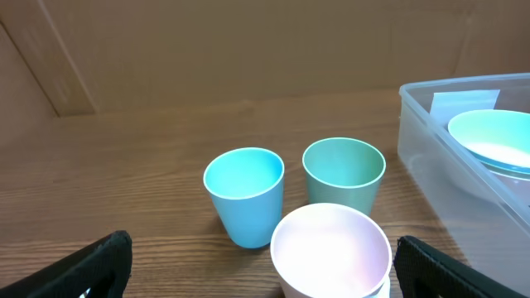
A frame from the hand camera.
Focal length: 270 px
- Robot, is the blue bowl @ x=490, y=132 under 20 cm from your finger tips?
- no
- Which is nearer to the fingertips of the gripper, the pink cup @ x=330, y=245 or the green cup @ x=344, y=164? Answer in a sentence.
- Relative to the fingertips, the closer of the pink cup @ x=330, y=245 and the green cup @ x=344, y=164 is the pink cup.
- I need the distance from the fingertips to the blue cup @ x=243, y=174. I need it in centimeters. Answer in a sentence.
- The blue cup @ x=243, y=174 sits 20 cm from the gripper's fingertips.
